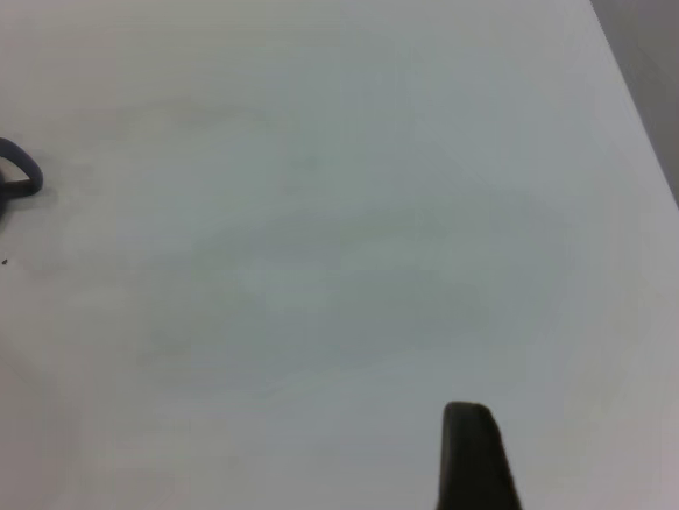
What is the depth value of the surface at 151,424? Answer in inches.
17.5
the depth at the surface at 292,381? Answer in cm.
45.8
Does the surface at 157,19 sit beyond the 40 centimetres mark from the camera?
yes
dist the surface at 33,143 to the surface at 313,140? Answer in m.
0.216
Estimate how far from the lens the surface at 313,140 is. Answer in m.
0.551
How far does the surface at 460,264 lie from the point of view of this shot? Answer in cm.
49.9
